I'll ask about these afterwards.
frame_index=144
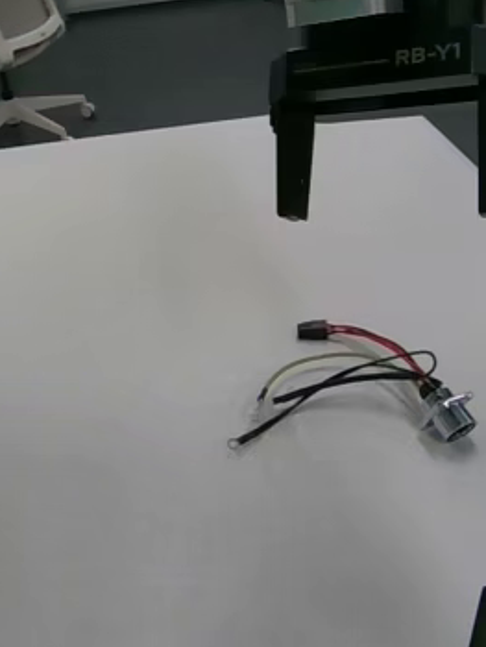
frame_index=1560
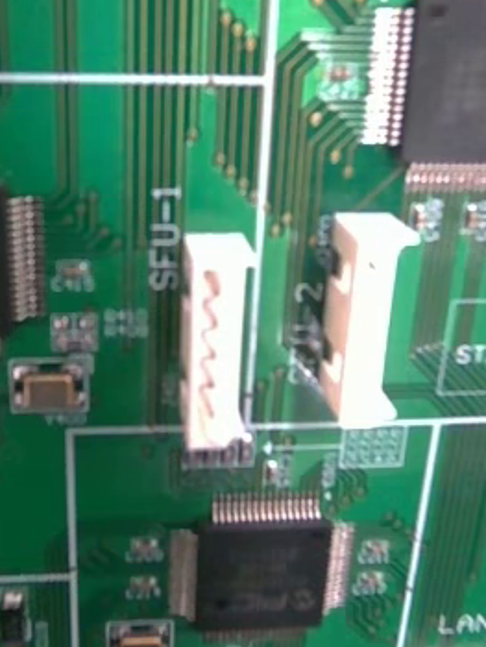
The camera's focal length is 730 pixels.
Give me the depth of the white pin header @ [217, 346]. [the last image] approximately 1.8 inches
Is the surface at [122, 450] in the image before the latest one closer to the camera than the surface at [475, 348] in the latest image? no
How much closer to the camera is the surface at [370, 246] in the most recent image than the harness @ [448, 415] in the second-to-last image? 18.7 inches
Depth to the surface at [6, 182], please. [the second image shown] approximately 1.7 inches
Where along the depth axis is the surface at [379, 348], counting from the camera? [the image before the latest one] approximately 23.9 inches
